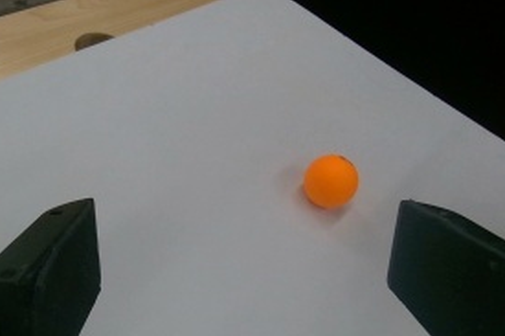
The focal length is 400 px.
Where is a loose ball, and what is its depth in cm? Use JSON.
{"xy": [331, 182], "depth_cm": 29.1}
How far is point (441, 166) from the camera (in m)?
0.374
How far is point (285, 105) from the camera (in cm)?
37.4
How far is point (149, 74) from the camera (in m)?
0.357
